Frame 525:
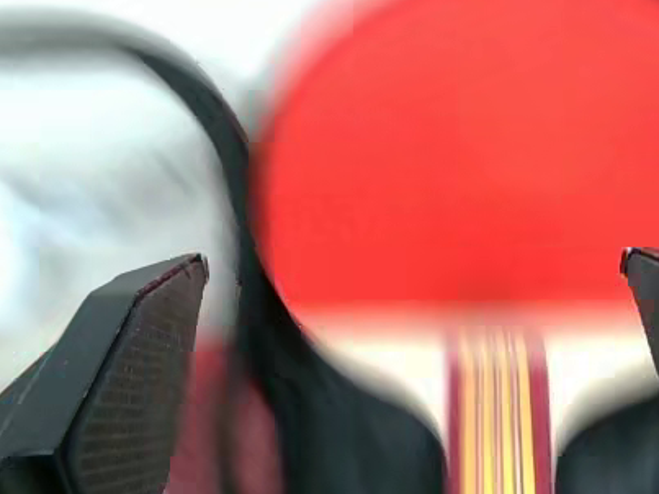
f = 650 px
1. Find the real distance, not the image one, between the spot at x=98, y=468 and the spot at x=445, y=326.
about 13.3 cm
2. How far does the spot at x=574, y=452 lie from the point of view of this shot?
about 16.3 cm
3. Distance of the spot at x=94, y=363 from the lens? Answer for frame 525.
about 6.8 cm
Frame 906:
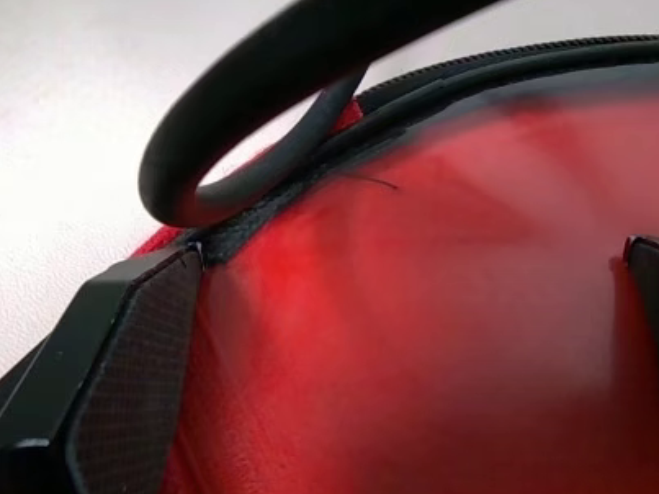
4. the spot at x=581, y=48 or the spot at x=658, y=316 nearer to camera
the spot at x=658, y=316
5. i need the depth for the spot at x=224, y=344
about 9.9 cm
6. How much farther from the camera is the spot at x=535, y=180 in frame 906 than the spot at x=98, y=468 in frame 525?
4.5 cm
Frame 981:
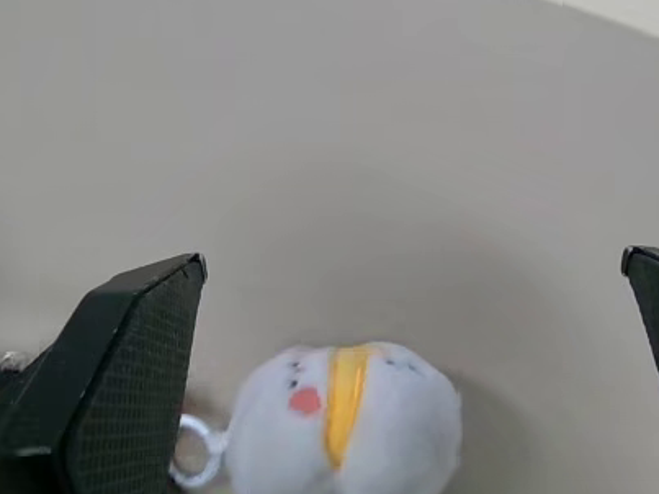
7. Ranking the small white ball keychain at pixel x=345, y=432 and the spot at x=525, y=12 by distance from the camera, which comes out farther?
the spot at x=525, y=12
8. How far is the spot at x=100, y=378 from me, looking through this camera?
about 6.8 cm
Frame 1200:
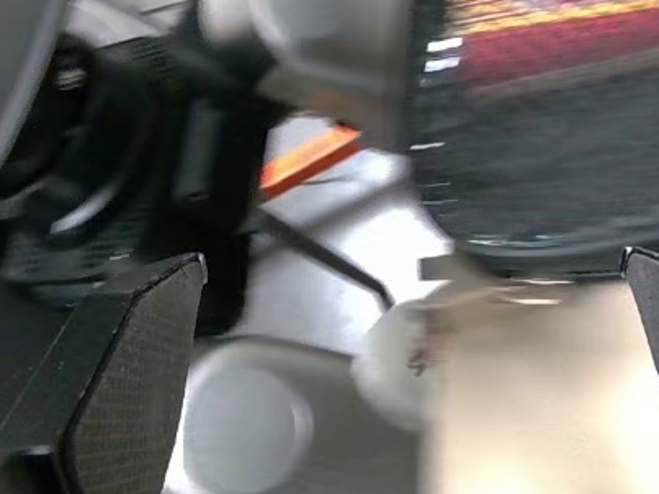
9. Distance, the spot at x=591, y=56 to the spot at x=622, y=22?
about 1.0 cm
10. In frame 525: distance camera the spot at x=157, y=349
about 8.3 cm
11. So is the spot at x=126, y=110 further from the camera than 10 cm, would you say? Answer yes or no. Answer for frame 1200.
yes
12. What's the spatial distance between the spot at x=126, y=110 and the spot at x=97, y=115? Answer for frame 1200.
about 1.4 cm
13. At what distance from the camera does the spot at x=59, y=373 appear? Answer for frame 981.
about 6.7 cm
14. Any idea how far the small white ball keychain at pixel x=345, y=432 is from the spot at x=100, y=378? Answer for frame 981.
about 10.9 cm
